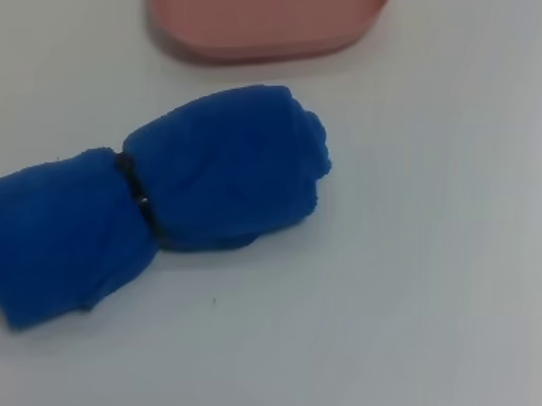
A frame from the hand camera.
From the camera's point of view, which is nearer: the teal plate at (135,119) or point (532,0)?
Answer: I'd need a view that shows the teal plate, and this one doesn't.
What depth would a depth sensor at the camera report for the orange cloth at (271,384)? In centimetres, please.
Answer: I don't see an orange cloth.
